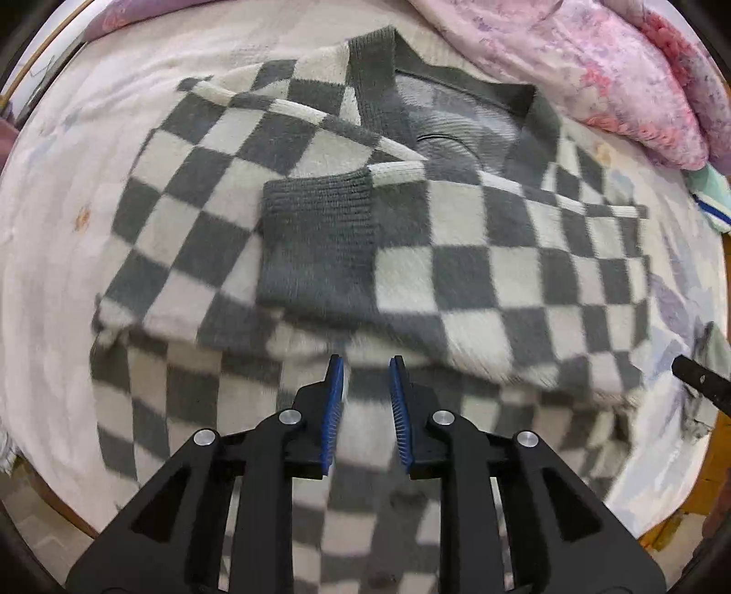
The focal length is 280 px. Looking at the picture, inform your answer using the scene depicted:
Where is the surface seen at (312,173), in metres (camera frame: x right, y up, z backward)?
(-0.038, 0.085, -0.184)

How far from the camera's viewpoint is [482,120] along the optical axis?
0.729 feet

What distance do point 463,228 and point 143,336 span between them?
0.260 m

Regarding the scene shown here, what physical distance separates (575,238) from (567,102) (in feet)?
0.618

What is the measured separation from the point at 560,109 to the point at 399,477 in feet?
1.409

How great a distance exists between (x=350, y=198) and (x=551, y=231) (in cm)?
18.1

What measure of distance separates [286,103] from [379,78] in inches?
3.30

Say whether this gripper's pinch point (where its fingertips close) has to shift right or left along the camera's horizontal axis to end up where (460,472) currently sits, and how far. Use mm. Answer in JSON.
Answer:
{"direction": "right", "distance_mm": 21}

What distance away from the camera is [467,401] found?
0.184m

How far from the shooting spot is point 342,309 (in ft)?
0.581

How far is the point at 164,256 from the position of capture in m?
0.166

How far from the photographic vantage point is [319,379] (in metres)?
0.177

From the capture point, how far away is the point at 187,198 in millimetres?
171

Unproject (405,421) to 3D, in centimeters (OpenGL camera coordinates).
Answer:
(1.2, -3.7, -7.5)

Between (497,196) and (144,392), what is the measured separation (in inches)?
13.07

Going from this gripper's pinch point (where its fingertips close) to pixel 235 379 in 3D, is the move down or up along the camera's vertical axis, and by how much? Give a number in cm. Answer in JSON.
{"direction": "down", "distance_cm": 2.4}

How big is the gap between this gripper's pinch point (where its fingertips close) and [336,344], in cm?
5.1

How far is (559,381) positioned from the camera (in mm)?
182

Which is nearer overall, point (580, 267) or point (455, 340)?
point (455, 340)

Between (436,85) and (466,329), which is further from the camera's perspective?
(436,85)

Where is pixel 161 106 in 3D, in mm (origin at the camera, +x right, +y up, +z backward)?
(-219, 200, -187)

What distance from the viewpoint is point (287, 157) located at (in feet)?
0.597

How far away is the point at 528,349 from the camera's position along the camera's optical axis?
184mm

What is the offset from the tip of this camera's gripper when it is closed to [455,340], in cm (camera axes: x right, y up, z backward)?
(6.0, 0.4, -4.7)

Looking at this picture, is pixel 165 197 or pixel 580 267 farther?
pixel 580 267
